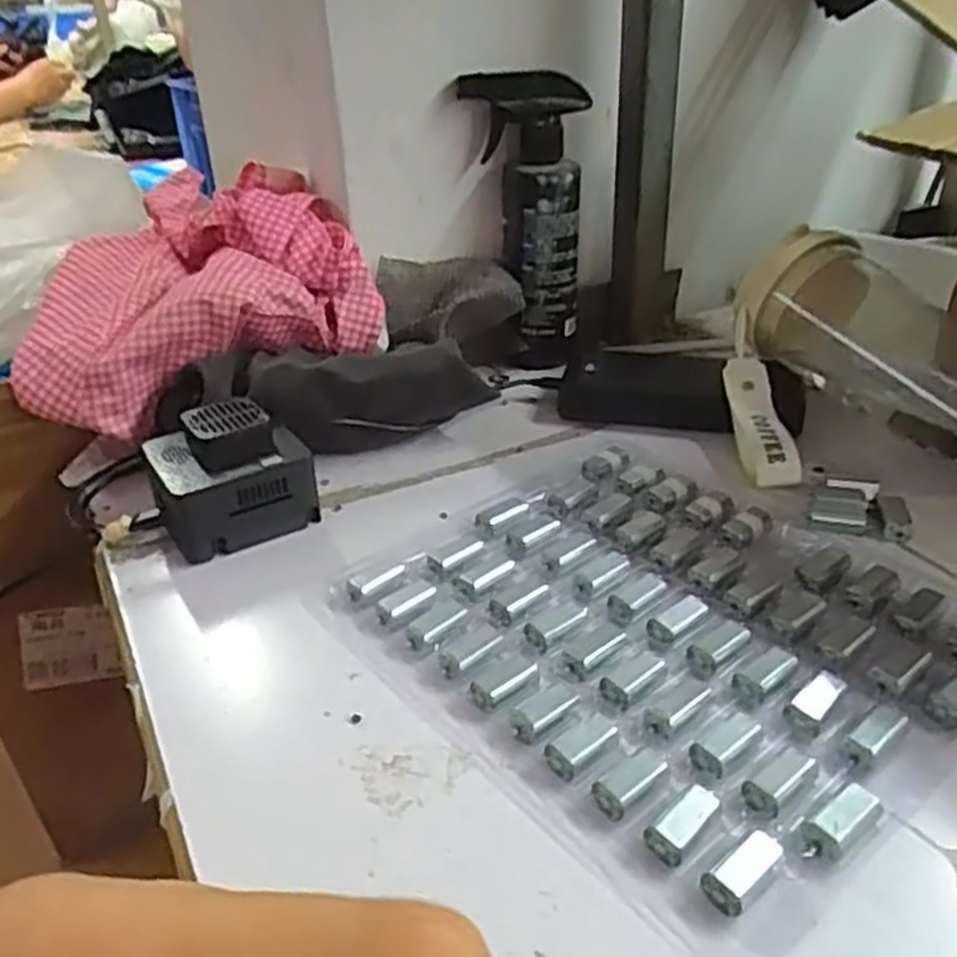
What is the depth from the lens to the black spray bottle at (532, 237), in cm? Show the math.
Edge pixels: (501, 72), (563, 364)
Physical span across the line of sight ≈ 22.0 cm
Span in the image = √((563 − 501)² + (364 − 72)²) = 299 px
Focal length ≈ 880 px
Distance = focal length × physical span / span in the image = 880 × 22.0 / 299 = 64.7 cm
